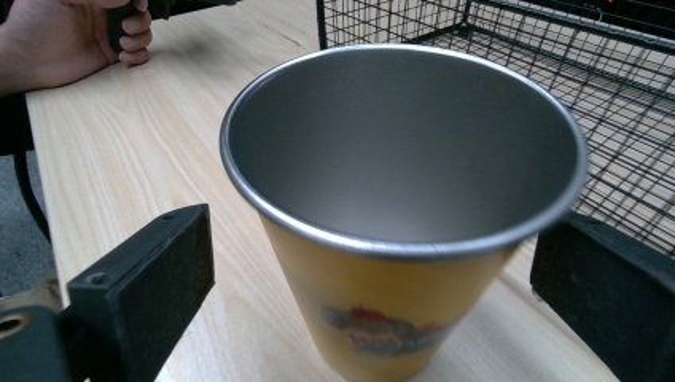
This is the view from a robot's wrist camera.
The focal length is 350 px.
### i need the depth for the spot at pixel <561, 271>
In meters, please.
0.082m

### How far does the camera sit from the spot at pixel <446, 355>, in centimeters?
15.3cm

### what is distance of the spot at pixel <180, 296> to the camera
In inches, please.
3.1in

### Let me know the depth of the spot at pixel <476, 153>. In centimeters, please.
11.9cm

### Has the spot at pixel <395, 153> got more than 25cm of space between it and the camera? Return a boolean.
False

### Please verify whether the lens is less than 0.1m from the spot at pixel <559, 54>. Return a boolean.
False

